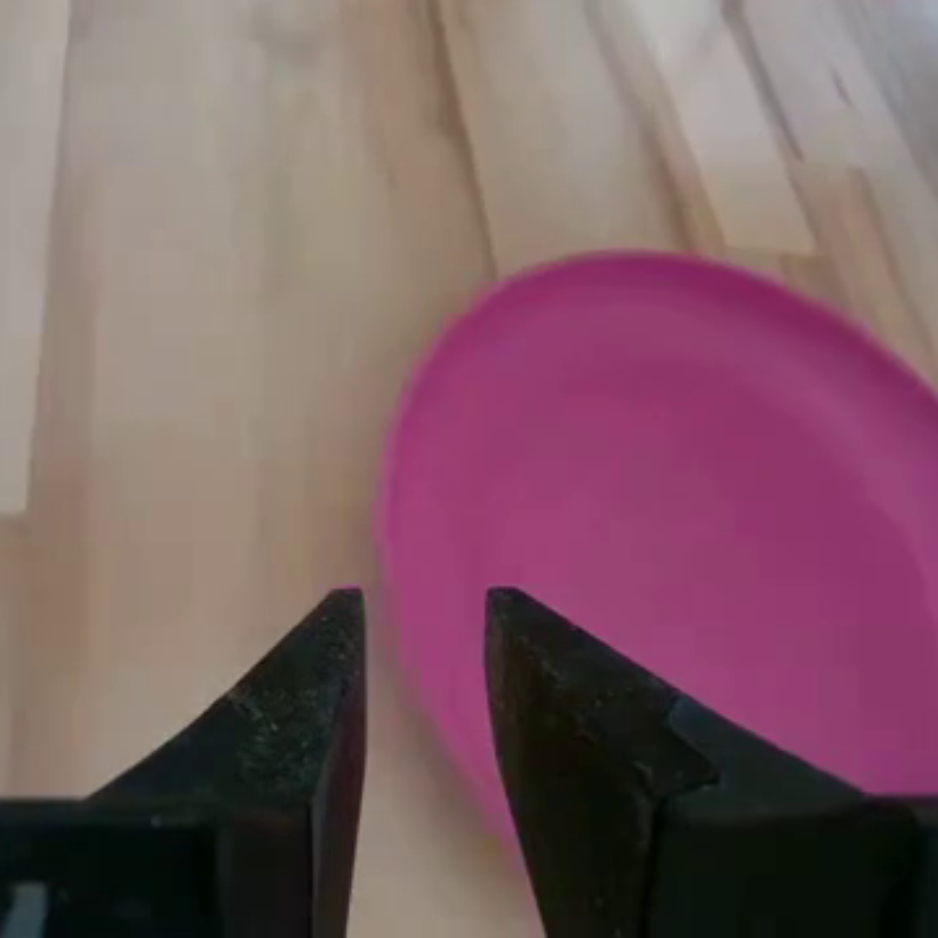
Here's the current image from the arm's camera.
<question>Compute the distance from the fingertips to the magenta plate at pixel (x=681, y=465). Roughly is fine. Reply in plain English.</question>
<answer>Distance is 17 cm.</answer>
